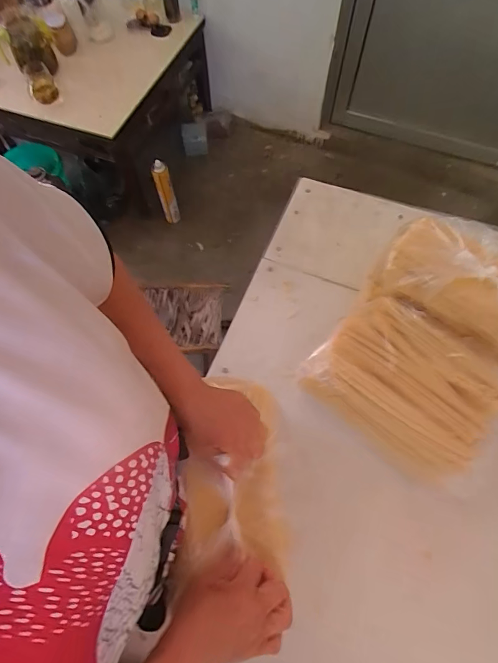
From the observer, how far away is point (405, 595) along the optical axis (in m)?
0.612

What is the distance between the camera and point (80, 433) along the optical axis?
9.40 inches

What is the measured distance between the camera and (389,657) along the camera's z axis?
0.574 m

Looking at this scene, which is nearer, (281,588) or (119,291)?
(281,588)

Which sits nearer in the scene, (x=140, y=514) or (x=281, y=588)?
(x=140, y=514)

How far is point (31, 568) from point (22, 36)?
69.98 inches

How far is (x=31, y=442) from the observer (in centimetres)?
21.6

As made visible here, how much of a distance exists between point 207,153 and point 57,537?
77.12 inches

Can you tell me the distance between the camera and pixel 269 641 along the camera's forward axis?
0.413 metres

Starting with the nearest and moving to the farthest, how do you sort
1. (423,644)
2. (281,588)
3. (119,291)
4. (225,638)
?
1. (225,638)
2. (281,588)
3. (119,291)
4. (423,644)

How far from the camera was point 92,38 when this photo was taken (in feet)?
5.388

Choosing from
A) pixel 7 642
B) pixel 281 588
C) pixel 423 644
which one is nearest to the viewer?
pixel 7 642

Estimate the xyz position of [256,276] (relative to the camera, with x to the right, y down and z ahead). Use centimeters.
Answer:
(1.6, -12.1, 85.3)

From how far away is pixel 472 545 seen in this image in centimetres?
64.8

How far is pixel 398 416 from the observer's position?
59.6cm

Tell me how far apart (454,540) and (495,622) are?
0.446 feet

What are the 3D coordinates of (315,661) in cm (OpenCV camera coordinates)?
(9.8, 48.7, 57.4)

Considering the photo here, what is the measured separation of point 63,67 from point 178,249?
0.912m

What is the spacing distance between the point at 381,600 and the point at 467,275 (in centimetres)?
53.2

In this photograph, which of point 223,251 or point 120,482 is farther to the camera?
point 223,251

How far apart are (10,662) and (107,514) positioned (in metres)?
0.081

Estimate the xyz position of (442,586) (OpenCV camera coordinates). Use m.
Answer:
(0.311, 0.409, 0.624)

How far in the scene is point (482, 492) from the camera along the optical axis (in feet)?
2.183
